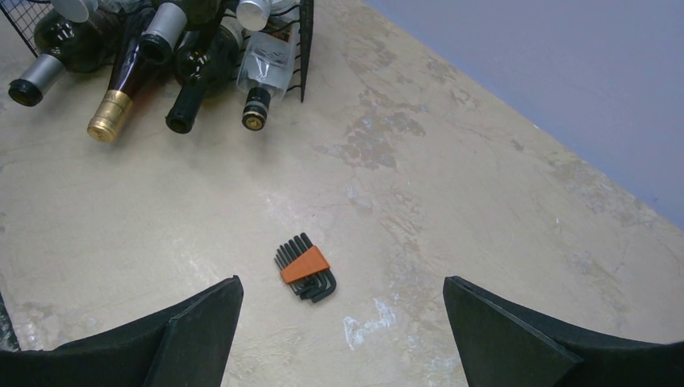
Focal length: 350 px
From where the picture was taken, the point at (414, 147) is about 52 centimetres away.
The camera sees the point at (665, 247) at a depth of 47 centimetres.
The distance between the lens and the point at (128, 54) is 46 centimetres.
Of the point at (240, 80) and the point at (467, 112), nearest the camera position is the point at (240, 80).
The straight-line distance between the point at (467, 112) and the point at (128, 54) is 50 centimetres.
